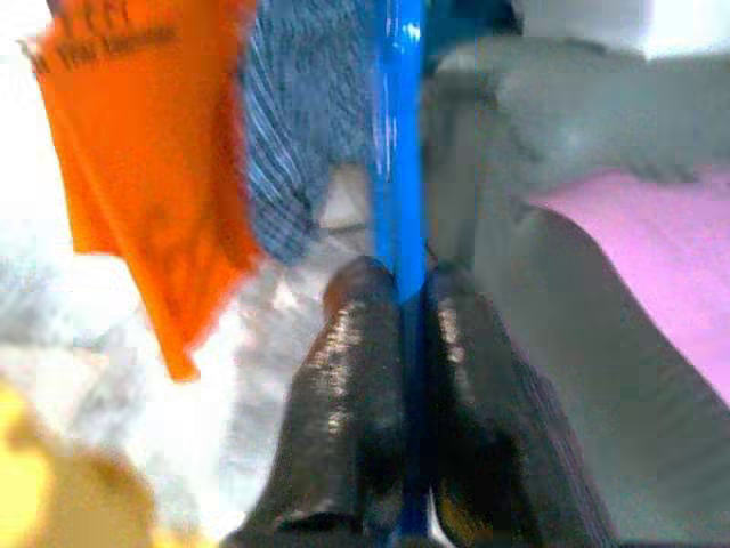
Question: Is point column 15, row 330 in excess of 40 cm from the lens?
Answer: yes

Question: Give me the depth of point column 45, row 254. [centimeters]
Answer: 101.2

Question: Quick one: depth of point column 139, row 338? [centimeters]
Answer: 88.8

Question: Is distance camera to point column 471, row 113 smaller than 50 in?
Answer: yes

